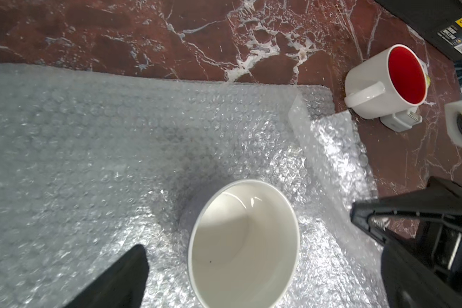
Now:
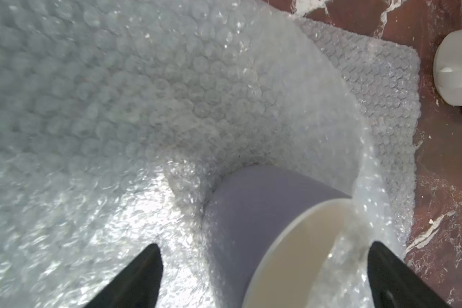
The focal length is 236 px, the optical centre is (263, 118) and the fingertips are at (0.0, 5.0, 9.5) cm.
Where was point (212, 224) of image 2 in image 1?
[183, 232]
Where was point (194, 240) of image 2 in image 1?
[173, 249]
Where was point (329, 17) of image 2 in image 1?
[254, 78]
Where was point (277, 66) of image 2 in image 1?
[220, 116]
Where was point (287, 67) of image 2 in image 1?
[228, 116]
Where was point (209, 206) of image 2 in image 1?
[181, 220]
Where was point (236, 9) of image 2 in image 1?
[185, 87]
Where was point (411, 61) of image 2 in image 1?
[322, 94]
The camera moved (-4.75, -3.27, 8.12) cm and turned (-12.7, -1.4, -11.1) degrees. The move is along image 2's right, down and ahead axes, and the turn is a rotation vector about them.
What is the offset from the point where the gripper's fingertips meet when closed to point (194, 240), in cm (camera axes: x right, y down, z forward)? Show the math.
Same point in image 1: (173, 249)
Lens distortion: small
Without the rotation = (173, 249) rotated by (12.7, 1.4, 11.1) degrees = (170, 170)
Parallax in y = 170 - 240 = -70 px
Pixels from centre = 170 - 118 = 52 px
Depth = (focal length * move down - pixels from centre * move ahead) / parallax = (236 * (-3.27) - 52 * 8.12) / (-70) = (-771.72 - 422.24) / (-70) = -1193.96 / (-70) = 17.1 cm
Right of the camera: about -5.0 cm
Down from the camera: about 8.3 cm
Offset = (right, down, depth) - fingertips = (-5.0, 8.3, 17.1) - (0.0, 5.0, 9.5) = (-5.0, 3.3, 7.6) cm
Between the fingers? no
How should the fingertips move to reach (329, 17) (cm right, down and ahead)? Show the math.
Same point in image 1: (254, 78)
Lens distortion: small
Without the rotation = (254, 78) rotated by (12.7, 1.4, 11.1) degrees = (273, 21)
Parallax in x = 273 - 329 = -56 px
Pixels from centre = 273 - 263 = 10 px
Depth = (focal length * move right - pixels from centre * move ahead) / parallax = (236 * (-4.75) - 10 * 8.12) / (-56) = (-1121 - 81.2) / (-56) = -1202.2 / (-56) = 21.5 cm
Right of the camera: about 6.0 cm
Down from the camera: about -8.6 cm
Offset = (right, down, depth) - fingertips = (6.0, -8.6, 21.5) - (0.0, 5.0, 9.5) = (6.0, -13.6, 12.0) cm
Between the fingers? no
